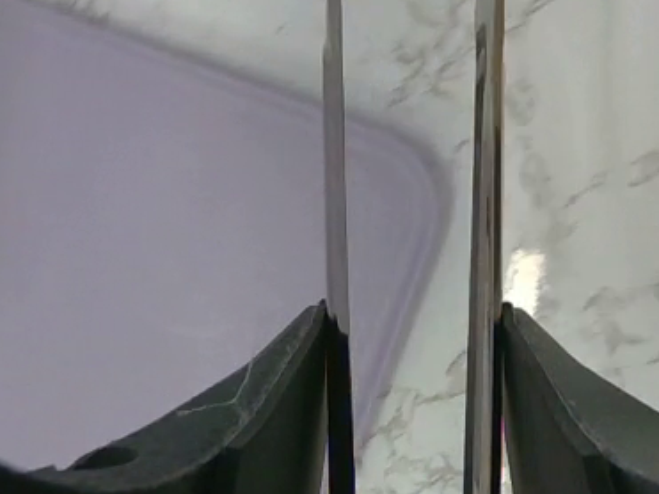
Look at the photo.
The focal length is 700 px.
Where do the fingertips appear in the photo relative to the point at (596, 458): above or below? Above
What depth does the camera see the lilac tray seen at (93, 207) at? 11.9 in
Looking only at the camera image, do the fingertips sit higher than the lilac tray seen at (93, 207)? No
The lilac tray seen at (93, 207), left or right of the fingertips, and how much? Left 5.6 in
